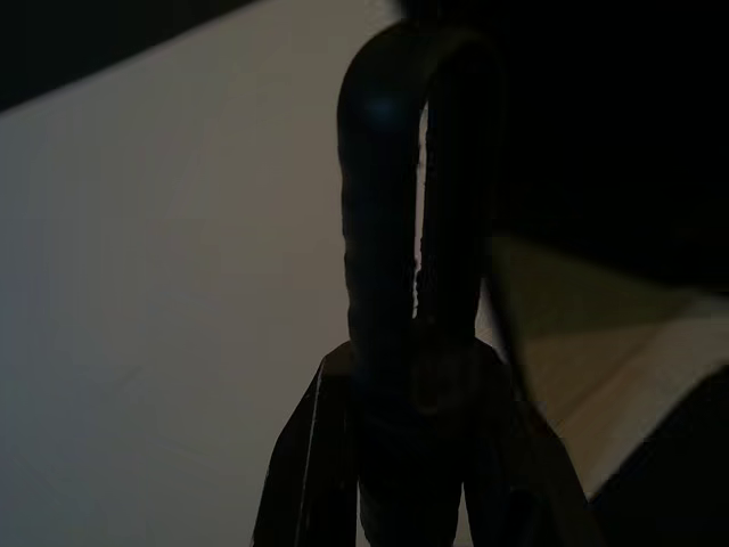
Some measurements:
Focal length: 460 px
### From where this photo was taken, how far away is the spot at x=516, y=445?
About 67 millimetres

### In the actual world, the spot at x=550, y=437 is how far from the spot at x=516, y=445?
About 7 millimetres

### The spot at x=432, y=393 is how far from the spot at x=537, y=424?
About 17 millimetres

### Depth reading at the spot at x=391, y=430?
About 72 millimetres

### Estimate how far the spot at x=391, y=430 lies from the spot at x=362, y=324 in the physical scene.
About 19 millimetres

